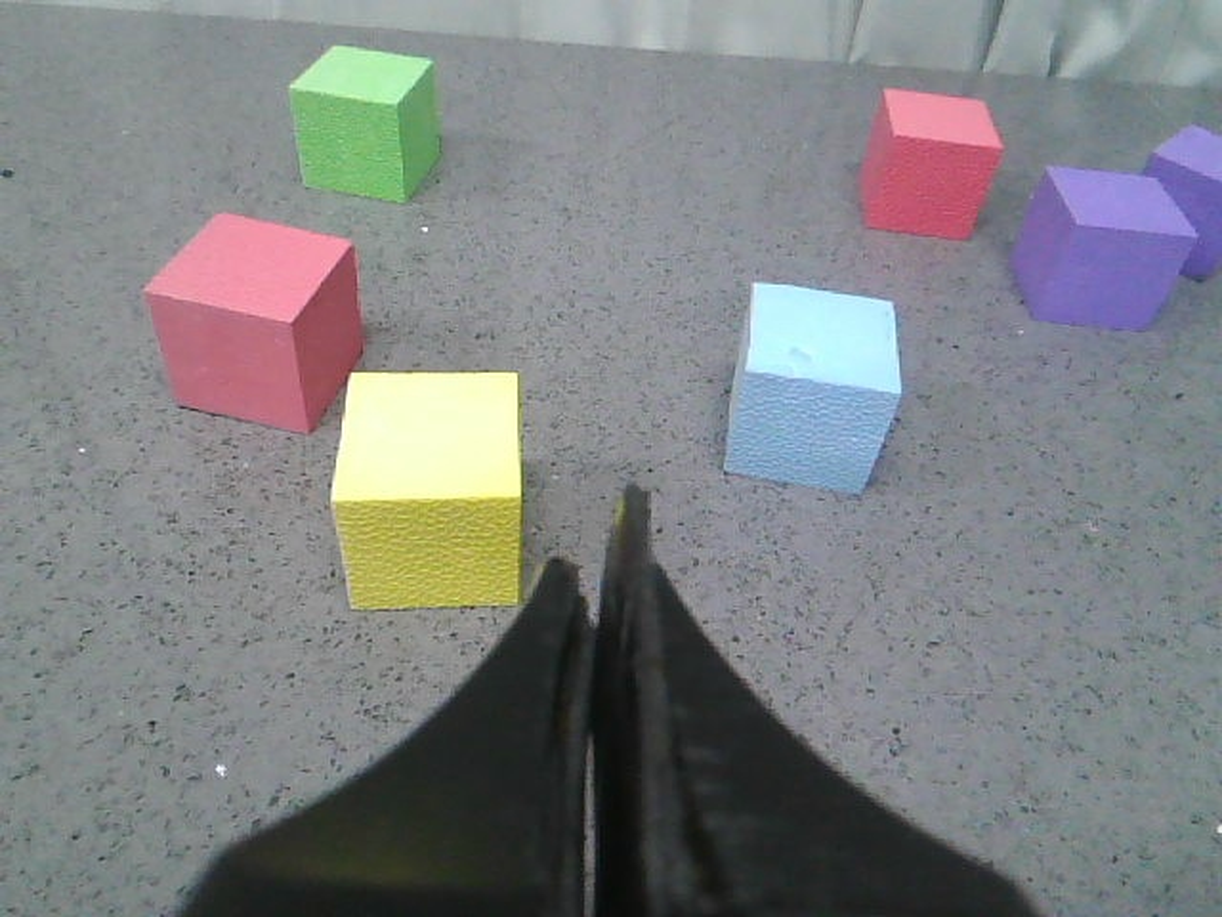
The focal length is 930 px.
open gripper how much for the red cube seen at (256, 304)?
A) 9 cm B) 29 cm C) 20 cm D) 13 cm
A
what is distance between the yellow cube seen at (426, 488) and the red cube seen at (256, 304)
A) 25 cm B) 12 cm C) 3 cm D) 6 cm
B
length the yellow cube seen at (426, 488) please
A) 2 cm B) 5 cm C) 8 cm D) 3 cm
C
What does the yellow cube seen at (426, 488) measure across?
A) 13 cm B) 27 cm C) 6 cm D) 59 cm
C
Which is further off, the red cube seen at (256, 304) or the yellow cube seen at (426, 488)?
A) the yellow cube B) the red cube
B
